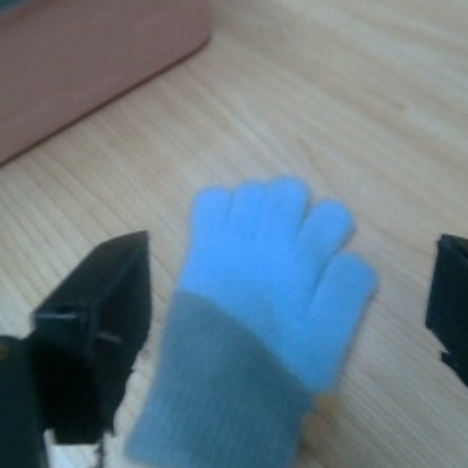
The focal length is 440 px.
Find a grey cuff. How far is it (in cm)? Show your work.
Location: (225, 390)
Edges: (157, 375), (300, 422)
Apparent size = √((300 − 157)² + (422 − 375)²) = 151 px
True size ≈ 5.5 cm
Depth = focal length × true size ÷ apparent size = 440 × 5.5 ÷ 151 = 16.0 cm
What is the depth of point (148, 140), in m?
0.240
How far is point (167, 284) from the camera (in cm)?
19.4
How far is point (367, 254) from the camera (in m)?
0.197
